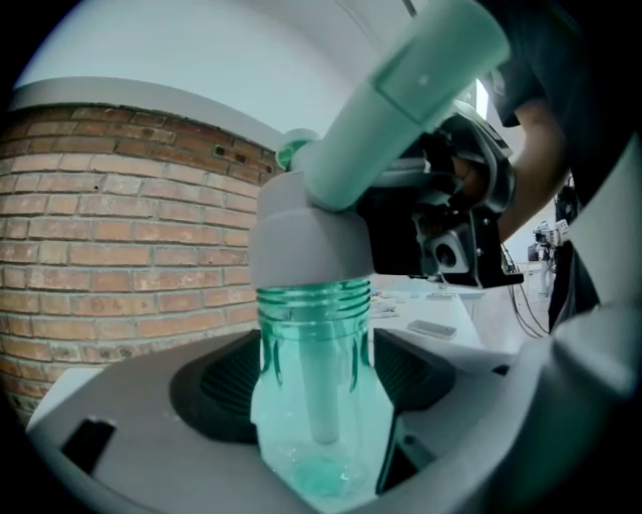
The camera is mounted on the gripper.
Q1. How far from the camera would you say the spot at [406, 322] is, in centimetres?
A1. The spot at [406, 322] sits about 49.9 centimetres away.

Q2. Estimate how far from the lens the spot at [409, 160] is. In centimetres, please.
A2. It's roughly 6.6 centimetres from the lens.

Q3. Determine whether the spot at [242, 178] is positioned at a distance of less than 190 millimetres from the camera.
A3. no

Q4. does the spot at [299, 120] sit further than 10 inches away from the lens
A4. yes

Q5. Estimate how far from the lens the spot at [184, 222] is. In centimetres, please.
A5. Somewhere near 32.4 centimetres.

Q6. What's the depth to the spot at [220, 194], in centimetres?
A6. 40.2 centimetres, roughly.

